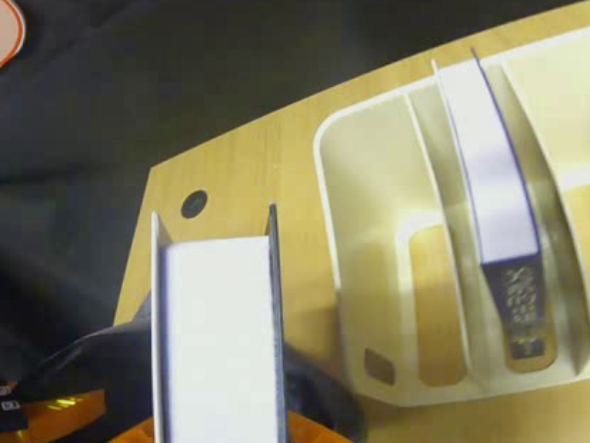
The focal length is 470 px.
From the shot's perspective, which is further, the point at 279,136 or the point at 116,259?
the point at 116,259

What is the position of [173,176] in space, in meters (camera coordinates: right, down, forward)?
(-0.220, -0.094, 0.812)

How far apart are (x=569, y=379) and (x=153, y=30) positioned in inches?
25.37

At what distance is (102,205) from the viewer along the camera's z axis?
0.913 m

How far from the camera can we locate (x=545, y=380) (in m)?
0.335

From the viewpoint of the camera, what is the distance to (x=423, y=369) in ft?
1.333

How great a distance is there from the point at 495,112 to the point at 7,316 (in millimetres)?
1055

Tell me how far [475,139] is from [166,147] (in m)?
0.661

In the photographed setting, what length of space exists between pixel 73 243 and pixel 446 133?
85.1cm

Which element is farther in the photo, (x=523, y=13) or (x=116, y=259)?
(x=116, y=259)

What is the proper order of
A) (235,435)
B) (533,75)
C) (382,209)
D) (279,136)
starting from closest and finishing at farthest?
(235,435), (533,75), (382,209), (279,136)

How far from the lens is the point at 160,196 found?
0.804m

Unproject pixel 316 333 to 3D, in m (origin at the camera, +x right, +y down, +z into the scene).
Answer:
(0.027, 0.139, 0.493)

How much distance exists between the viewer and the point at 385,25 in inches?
21.99

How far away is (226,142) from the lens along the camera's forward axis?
77.3 centimetres

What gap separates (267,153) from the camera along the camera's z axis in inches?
27.49

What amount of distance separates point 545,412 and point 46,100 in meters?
0.798

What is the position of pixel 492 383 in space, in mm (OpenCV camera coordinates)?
(183, 159, 361)

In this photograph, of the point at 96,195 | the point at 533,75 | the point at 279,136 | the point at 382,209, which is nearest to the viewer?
the point at 533,75

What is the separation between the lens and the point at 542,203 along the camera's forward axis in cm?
40.2

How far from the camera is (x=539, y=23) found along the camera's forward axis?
522 mm

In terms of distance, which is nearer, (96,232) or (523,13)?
(523,13)

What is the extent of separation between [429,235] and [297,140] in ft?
0.941
